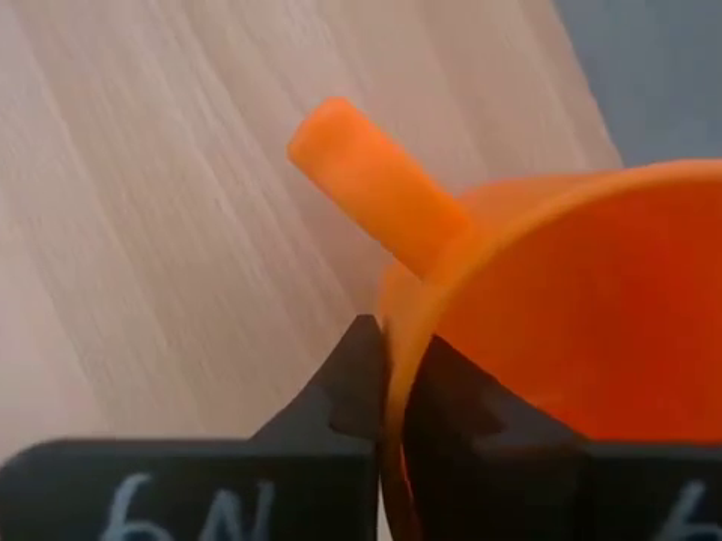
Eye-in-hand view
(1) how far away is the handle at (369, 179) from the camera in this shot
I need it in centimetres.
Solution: It's about 8.5 centimetres away.
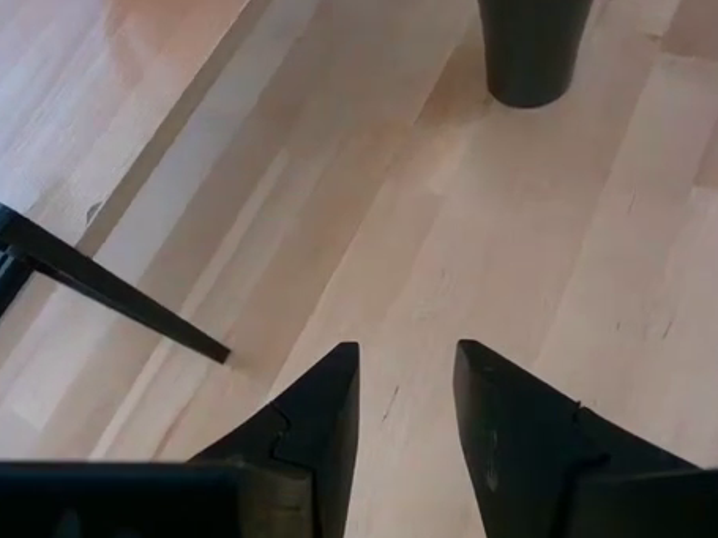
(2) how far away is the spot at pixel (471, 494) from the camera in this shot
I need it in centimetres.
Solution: It's about 27.5 centimetres away.
